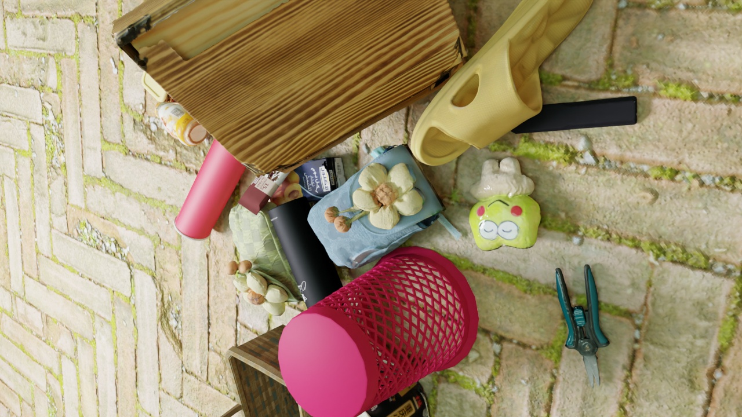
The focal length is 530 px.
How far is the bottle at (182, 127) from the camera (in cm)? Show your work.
Edges: (158, 103), (199, 143)
Real size ≈ 10.2 cm
Size in the image = sqrt((199 - 158)^2 + (143 - 103)^2) = 57 px
Distance = focal length * real size / size in the image = 530 * 10.2 / 57 = 94.8 cm
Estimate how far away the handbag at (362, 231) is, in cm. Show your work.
Edges: (323, 247), (429, 182)
Real size ≈ 16.6 cm
Size in the image = sqrt((429 - 323)^2 + (247 - 182)^2) = 124 px
Distance = focal length * real size / size in the image = 530 * 16.6 / 124 = 71.0 cm
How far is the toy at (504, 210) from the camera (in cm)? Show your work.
Edges: (507, 156), (507, 246)
Real size ≈ 11.0 cm
Size in the image = 246 - 156 = 90 px
Distance = focal length * real size / size in the image = 530 * 11.0 / 90 = 64.8 cm
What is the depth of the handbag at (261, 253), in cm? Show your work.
Edges: (235, 205), (281, 315)
Real size ≈ 18.8 cm
Size in the image = sqrt((281 - 235)^2 + (315 - 205)^2) = 119 px
Distance = focal length * real size / size in the image = 530 * 18.8 / 119 = 83.7 cm
